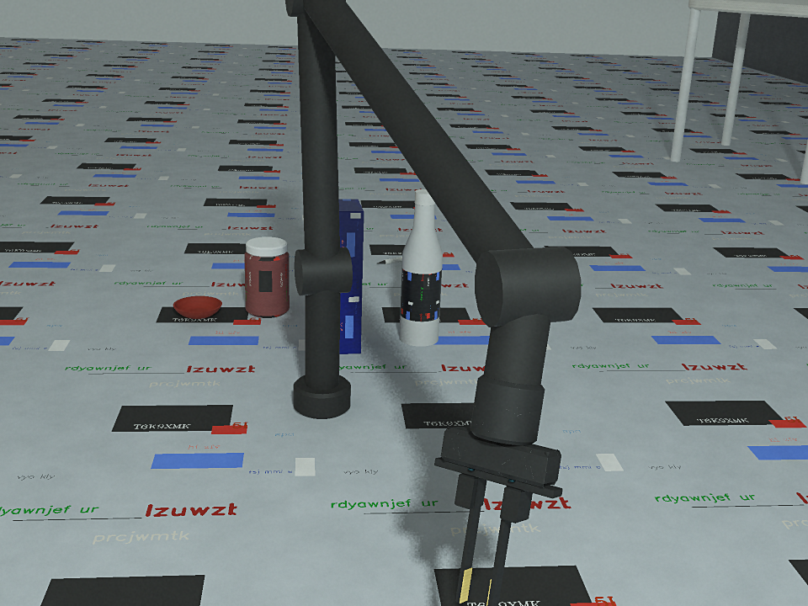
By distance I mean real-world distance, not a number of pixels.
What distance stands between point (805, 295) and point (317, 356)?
99.3cm

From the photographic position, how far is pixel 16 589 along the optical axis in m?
0.873

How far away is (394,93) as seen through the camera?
2.915 feet

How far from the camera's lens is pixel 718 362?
4.681ft

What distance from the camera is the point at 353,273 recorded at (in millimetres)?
1362

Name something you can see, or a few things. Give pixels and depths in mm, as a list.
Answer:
- jar [267,277]: 1498 mm

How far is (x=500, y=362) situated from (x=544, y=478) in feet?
0.289

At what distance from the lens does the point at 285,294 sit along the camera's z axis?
1.528 m

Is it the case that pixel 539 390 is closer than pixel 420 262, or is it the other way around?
pixel 539 390

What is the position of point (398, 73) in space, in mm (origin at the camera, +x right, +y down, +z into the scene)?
(-5, -221, 925)

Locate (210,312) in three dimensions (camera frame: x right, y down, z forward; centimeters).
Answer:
(-30.3, 1.5, 150.1)

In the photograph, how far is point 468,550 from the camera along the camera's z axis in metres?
0.719

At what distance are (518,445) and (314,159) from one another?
1.789 ft

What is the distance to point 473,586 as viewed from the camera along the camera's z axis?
2.960ft

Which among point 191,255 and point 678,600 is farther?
point 191,255

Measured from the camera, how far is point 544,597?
2.923ft

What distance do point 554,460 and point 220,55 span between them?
15.285ft
